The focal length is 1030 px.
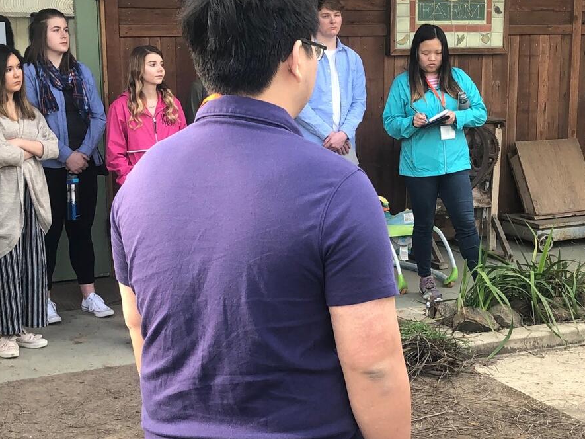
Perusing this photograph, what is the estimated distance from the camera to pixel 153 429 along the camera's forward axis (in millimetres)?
1954

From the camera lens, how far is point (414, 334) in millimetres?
5838

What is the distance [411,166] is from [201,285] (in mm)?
5559

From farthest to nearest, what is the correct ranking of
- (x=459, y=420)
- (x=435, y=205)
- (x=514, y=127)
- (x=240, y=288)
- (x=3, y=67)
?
(x=514, y=127)
(x=435, y=205)
(x=3, y=67)
(x=459, y=420)
(x=240, y=288)

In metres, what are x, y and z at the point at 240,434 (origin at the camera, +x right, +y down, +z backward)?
(-0.09, 0.39, -1.82)

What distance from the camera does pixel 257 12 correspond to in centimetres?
184

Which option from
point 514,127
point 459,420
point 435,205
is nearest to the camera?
point 459,420

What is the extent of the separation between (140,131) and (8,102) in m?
0.95

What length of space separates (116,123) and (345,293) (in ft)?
17.1

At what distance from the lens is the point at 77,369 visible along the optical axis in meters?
5.87

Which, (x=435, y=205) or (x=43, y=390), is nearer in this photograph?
(x=43, y=390)

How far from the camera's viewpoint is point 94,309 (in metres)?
7.00

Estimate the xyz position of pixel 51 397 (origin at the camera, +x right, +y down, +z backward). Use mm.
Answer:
(-1268, 937, -5400)

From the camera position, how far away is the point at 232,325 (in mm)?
1791

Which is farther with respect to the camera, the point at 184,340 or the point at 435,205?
the point at 435,205

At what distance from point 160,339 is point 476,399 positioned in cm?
367

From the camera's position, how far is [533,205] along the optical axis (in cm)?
896

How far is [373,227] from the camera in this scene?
180 centimetres

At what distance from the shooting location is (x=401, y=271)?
776 centimetres

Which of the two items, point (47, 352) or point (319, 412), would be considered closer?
point (319, 412)

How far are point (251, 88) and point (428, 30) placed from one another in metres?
5.58

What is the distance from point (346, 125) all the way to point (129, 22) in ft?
5.82

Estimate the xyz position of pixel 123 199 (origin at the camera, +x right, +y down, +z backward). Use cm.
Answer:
(-33, -4, -202)
